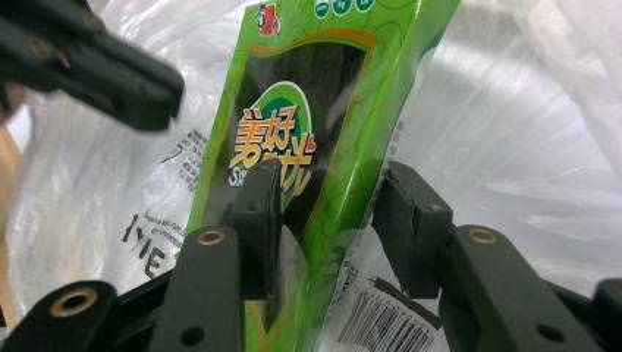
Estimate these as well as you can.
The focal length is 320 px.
### How much distance lies between the surface at (282,160) and the surface at (195,187), point to point? (Unit: millimeters) Tell me briefly.
Looks like 86 mm.

### How far are the surface at (169,59) and the surface at (326,109) from each other? (Unit: millimeters) Answer in a sentence.
That's roughly 209 mm.

### How much distance lies between the surface at (357,28) and the surface at (597,119), point to point? (Unit: millimeters) Answer in a sentence.
The distance is about 108 mm.

### Estimate depth: the surface at (357,28). (Unit: millimeters) Tell me briefly.
91 mm from the camera.

### Estimate the distance between the camera and the surface at (326,109). (Unit: millimeters) Tell me briefly.
Approximately 96 mm.

